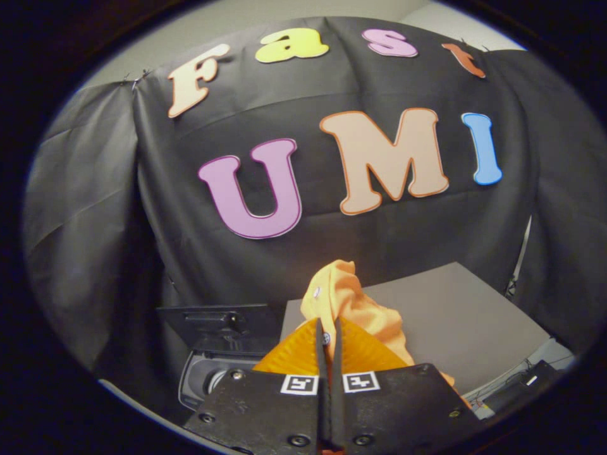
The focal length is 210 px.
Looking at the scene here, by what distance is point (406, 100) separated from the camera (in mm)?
383

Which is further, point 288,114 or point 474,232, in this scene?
point 474,232

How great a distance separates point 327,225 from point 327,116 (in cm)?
30.3

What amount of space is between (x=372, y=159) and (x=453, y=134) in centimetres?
27.8

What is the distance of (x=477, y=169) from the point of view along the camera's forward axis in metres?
0.429

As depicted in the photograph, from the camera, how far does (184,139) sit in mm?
479

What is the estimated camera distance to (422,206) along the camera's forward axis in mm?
473

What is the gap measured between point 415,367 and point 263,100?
1.904 ft

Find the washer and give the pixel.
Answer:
(206, 373)

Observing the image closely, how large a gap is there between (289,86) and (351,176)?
1.030ft

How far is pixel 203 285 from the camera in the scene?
59.9 centimetres

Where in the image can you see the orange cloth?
(358,310)

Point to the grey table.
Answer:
(465, 316)

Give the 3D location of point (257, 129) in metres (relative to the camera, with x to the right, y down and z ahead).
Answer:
(-0.120, -0.271, 0.441)

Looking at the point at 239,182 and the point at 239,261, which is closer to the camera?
the point at 239,182

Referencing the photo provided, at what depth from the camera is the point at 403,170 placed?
1.423 ft

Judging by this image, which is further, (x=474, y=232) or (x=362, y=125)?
(x=474, y=232)

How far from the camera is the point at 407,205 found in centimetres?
47.2

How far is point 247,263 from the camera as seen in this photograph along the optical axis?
0.574 metres

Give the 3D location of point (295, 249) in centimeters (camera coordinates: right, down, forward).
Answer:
(-2.1, 6.5, 54.2)
